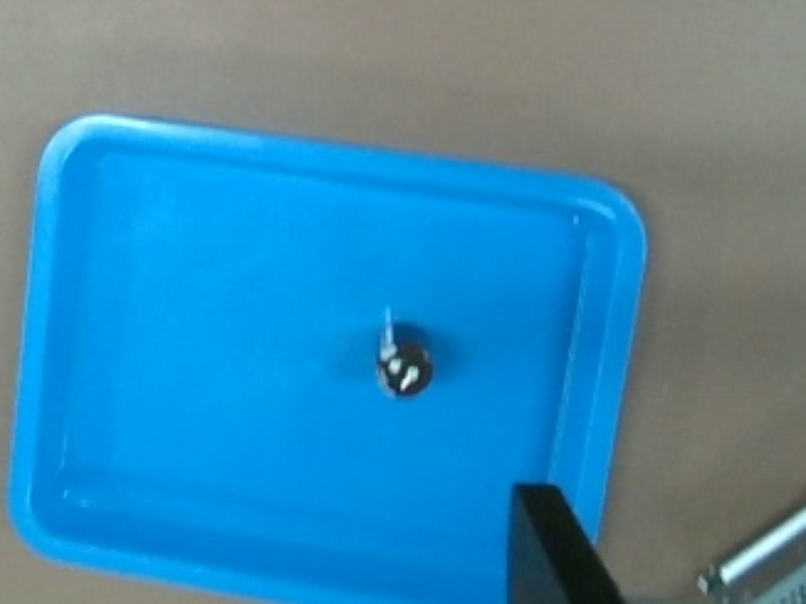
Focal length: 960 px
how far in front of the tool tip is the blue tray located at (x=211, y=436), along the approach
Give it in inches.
about 15.6 inches
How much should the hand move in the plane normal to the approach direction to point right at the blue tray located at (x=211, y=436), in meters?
left: 0.036 meters; down: 0.129 meters
